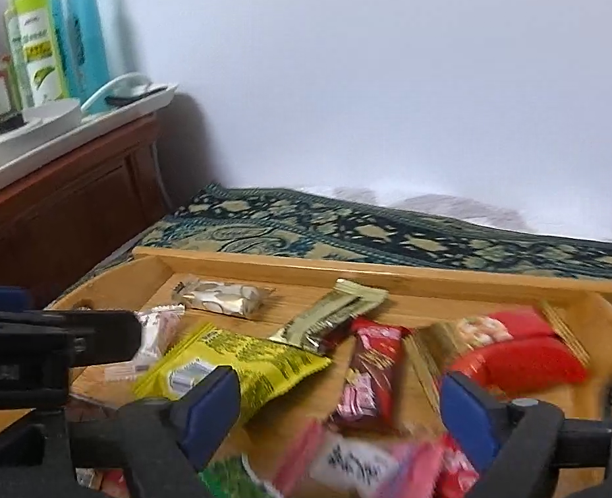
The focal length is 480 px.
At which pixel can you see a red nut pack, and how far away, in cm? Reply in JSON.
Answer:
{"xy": [512, 355], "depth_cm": 21.5}

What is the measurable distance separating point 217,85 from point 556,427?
56.0 cm

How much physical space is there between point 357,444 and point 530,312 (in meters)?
0.12

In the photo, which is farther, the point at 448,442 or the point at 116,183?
the point at 116,183

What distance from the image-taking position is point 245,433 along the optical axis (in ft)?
0.78

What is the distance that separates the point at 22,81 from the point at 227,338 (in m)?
0.53

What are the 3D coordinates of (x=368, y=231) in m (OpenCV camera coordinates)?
(0.054, -0.015, 0.427)

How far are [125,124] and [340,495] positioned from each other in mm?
466

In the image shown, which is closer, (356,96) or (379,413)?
(379,413)

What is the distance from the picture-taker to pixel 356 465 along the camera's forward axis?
184 mm

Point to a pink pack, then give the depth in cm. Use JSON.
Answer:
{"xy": [367, 463], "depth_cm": 18.3}

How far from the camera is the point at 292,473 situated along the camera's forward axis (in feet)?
0.64

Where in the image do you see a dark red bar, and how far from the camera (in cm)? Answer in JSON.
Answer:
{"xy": [371, 384], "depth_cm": 23.5}

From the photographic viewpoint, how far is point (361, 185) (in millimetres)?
541

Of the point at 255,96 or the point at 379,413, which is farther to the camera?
the point at 255,96

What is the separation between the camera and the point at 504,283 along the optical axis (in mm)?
292

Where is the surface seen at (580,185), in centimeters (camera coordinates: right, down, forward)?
(26.5, -6.3, 42.3)

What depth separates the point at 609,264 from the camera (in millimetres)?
345

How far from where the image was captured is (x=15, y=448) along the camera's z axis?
7.2cm

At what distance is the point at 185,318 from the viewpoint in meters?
0.33

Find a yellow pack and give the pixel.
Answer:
(242, 365)
